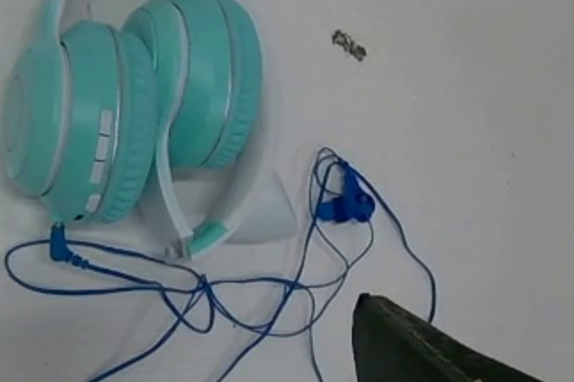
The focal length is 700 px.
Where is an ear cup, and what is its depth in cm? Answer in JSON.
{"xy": [139, 84], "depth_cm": 29.0}
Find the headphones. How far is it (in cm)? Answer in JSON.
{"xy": [111, 107], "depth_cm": 28.3}
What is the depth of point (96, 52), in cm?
28.8
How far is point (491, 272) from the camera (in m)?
0.495
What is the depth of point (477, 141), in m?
0.497
